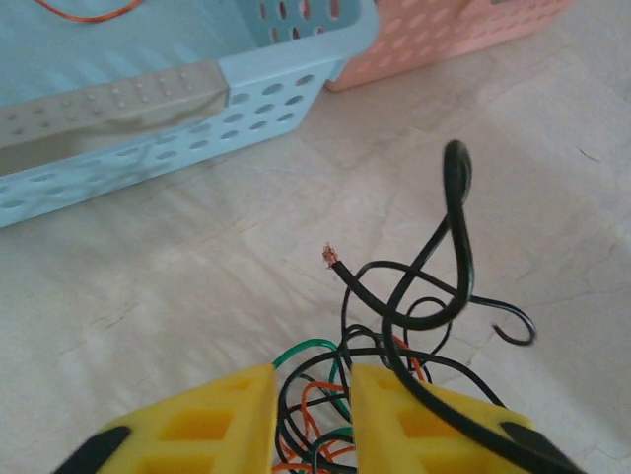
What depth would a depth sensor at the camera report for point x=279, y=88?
154 millimetres
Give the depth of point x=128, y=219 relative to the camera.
177 millimetres
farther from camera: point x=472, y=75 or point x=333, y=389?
Point x=472, y=75
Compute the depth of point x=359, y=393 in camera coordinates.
76 millimetres
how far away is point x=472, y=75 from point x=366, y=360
201 millimetres
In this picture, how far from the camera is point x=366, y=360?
191 millimetres
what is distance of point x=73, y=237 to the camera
169 millimetres
